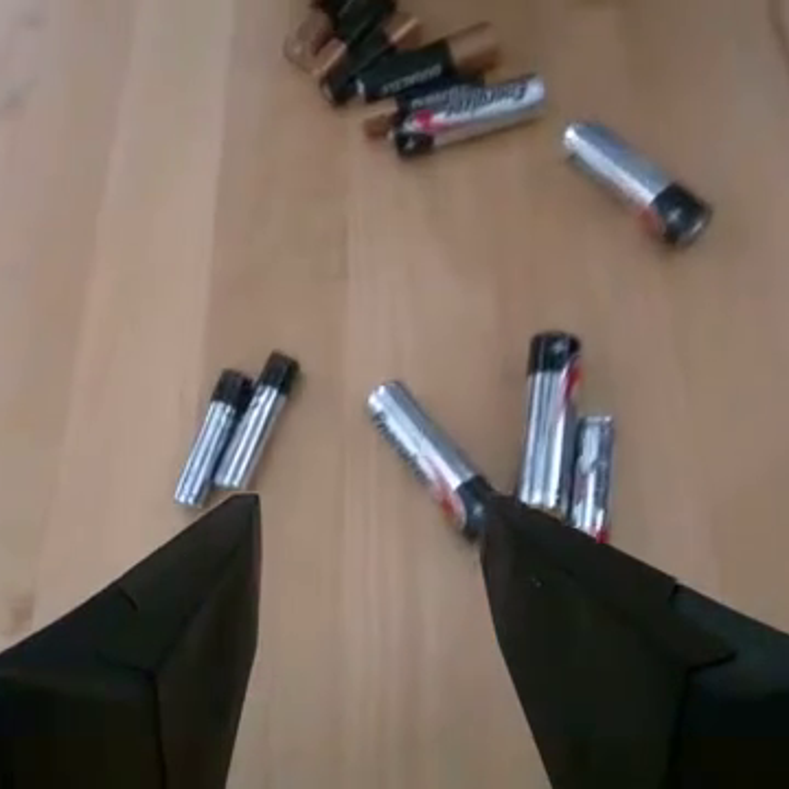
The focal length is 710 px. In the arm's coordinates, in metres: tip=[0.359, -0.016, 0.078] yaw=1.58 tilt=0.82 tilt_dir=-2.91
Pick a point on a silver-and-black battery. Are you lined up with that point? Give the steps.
Silver-and-black battery: at (231, 397)
Going straight down, the gripper lands at: (436, 610)
Offset right in the image ≈ -0.055 m
Offset up in the image ≈ 0.062 m
Image right, in the arm's axes = (cos(yaw), sin(yaw)) = (cos(1.58), sin(1.58)) = (-0.009, 1.000)
Image up, in the arm's axes = (-sin(yaw), cos(yaw)) = (-1.000, -0.009)
Move = offset right × image right + offset up × image up = -0.055 × (-0.009, 1.000) + 0.062 × (-1.000, -0.009) = (-0.062, -0.056) m
Goal = tip + move = (0.359, -0.016) + (-0.062, -0.056) = (0.297, -0.072) m
Distance to move = √((-0.062)² + (-0.056)²) = 0.084 m
Lined up (within 0.02 m)? 0.084 ≥ 0.02, so no
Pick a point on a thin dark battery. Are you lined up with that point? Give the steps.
Thin dark battery: at (673, 211)
Going straight down, the gripper lands at: (436, 610)
Offset right in the image ≈ 0.075 m
Offset up in the image ≈ 0.103 m
Image right, in the arm's axes = (cos(yaw), sin(yaw)) = (cos(1.58), sin(1.58)) = (-0.009, 1.000)
Image up, in the arm's axes = (-sin(yaw), cos(yaw)) = (-1.000, -0.009)
Move = offset right × image right + offset up × image up = 0.075 × (-0.009, 1.000) + 0.103 × (-1.000, -0.009) = (-0.104, 0.074) m
Goal = tip + move = (0.359, -0.016) + (-0.104, 0.074) = (0.255, 0.058) m
Distance to move = √((-0.104)² + 0.074²) = 0.128 m
Lined up (within 0.02 m)? 0.128 ≥ 0.02, so no
